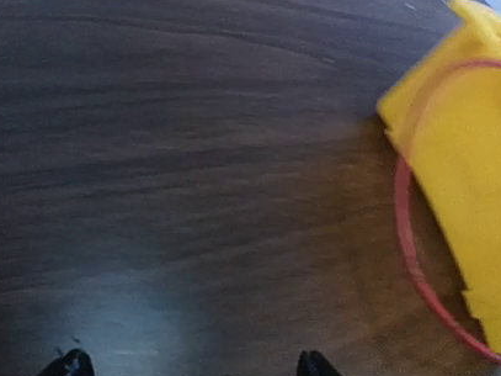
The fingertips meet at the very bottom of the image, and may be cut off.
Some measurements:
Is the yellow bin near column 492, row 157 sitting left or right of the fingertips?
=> From what I can see, right.
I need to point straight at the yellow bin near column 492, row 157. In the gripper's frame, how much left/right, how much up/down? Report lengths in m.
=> It's 0.130 metres right and 0.026 metres up.
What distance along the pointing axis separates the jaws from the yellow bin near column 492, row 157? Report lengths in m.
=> About 0.073 metres, forward only.
